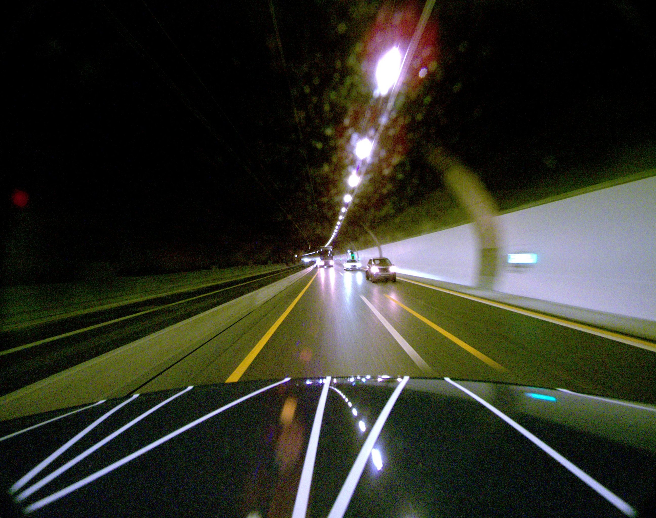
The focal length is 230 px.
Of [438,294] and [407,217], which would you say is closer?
[438,294]

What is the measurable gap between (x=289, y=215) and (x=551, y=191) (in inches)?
1048

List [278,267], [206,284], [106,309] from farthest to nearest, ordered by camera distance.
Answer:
[278,267]
[206,284]
[106,309]

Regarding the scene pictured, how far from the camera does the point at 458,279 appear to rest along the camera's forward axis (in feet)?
39.7

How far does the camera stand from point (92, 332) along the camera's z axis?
5.89m

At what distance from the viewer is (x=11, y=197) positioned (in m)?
6.89

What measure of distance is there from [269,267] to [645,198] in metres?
37.2

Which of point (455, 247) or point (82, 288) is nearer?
point (82, 288)

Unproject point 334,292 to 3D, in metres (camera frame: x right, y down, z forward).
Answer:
(0.25, 1.51, 11.33)

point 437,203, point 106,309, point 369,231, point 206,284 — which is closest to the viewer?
point 106,309

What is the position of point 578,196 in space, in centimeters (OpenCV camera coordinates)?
(655, -171, 604)

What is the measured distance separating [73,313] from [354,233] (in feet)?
114

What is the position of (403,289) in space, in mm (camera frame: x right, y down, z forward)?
(3557, 1367, 11111)

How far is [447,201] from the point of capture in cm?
1149

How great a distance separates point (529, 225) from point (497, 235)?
167 cm

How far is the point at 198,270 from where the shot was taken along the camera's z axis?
17408 mm

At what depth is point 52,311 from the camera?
799 centimetres

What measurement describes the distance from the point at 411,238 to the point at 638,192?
13.6m

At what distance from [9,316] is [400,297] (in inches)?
499

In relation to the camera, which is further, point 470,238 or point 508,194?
point 470,238

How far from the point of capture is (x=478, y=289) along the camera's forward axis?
1017 cm

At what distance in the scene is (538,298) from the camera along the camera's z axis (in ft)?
24.3

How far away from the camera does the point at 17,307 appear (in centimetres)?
718
